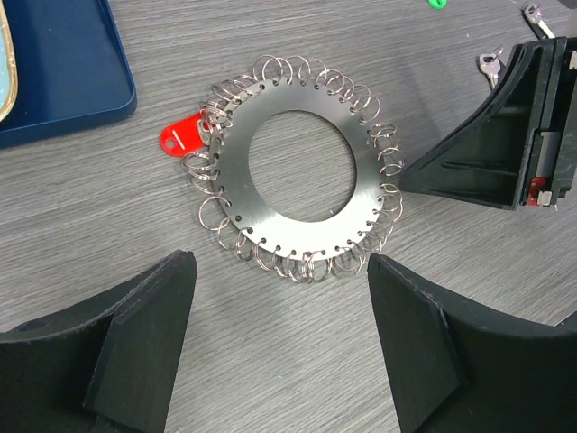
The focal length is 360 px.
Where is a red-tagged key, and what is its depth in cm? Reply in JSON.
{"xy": [181, 139], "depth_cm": 23.5}
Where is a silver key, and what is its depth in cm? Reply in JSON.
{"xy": [532, 17], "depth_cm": 38.5}
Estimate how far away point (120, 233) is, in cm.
21.4
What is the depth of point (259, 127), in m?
0.257
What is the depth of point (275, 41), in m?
0.275
